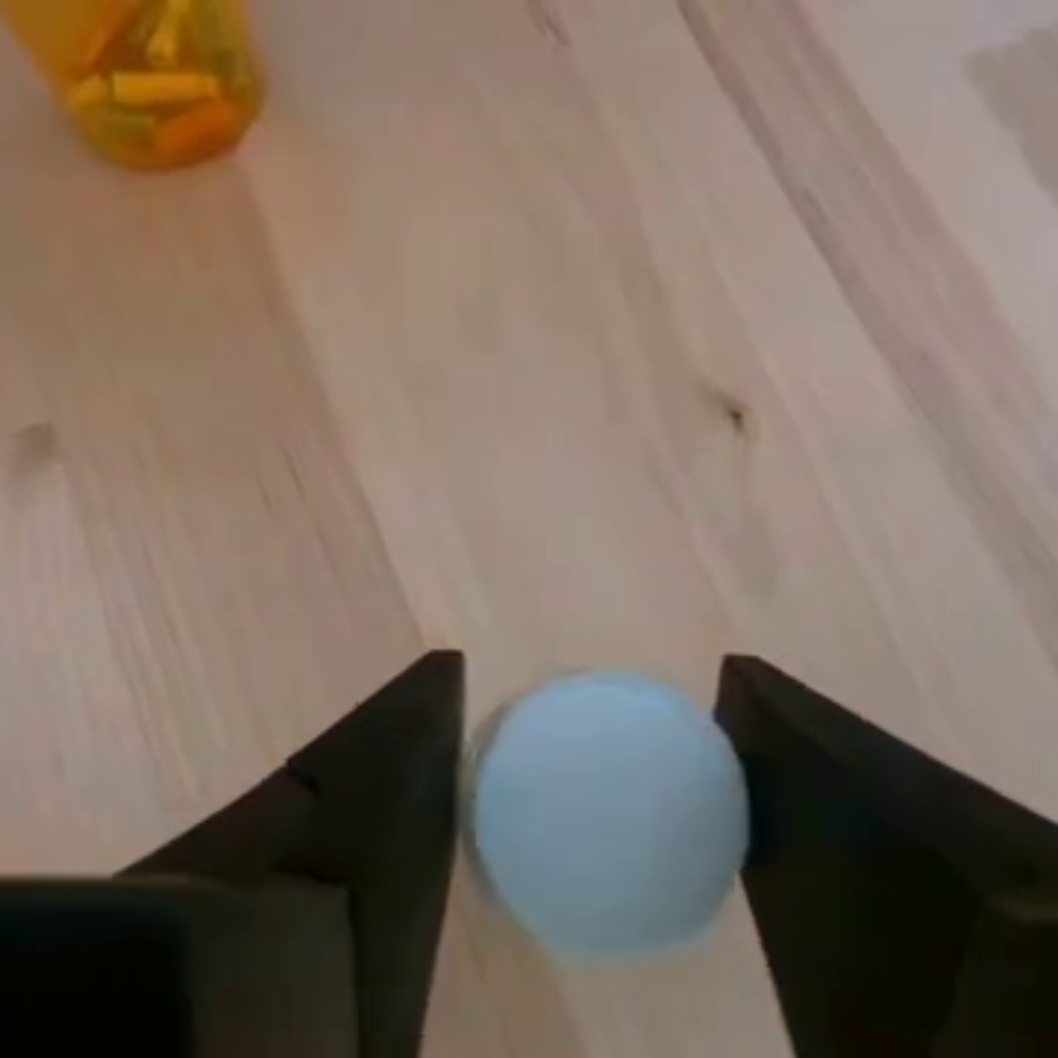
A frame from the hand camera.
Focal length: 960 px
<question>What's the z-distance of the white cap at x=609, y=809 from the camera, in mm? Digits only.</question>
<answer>88</answer>
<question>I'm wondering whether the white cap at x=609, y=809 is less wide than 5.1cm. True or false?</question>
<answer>True.</answer>
